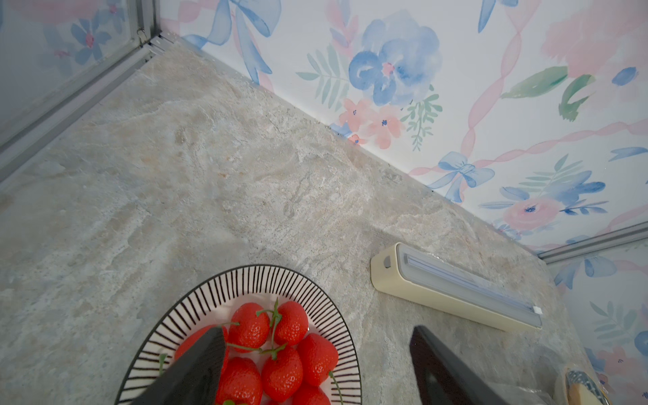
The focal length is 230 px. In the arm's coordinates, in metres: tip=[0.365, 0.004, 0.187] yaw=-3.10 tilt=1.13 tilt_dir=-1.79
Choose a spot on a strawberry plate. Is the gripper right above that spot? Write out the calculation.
Strawberry plate: at (252, 277)
Going straight down, the gripper lands at: (243, 353)
Offset right in the picture ≈ -0.002 m
Offset up in the picture ≈ 0.062 m
Picture right, in the arm's axes = (cos(yaw), sin(yaw)) = (cos(-3.10), sin(-3.10)) = (-0.999, -0.042)
Picture up, in the arm's axes = (-sin(yaw), cos(yaw)) = (0.042, -0.999)
Move = offset right × picture right + offset up × picture up = -0.002 × (-0.999, -0.042) + 0.062 × (0.042, -0.999) = (0.005, -0.062) m
Target = tip + move = (0.365, 0.004) + (0.005, -0.062) = (0.370, -0.058) m
Distance to move = √(0.005² + (-0.062)²) = 0.062 m
Lined up (within 0.02 m)? 0.062 ≥ 0.02, so no
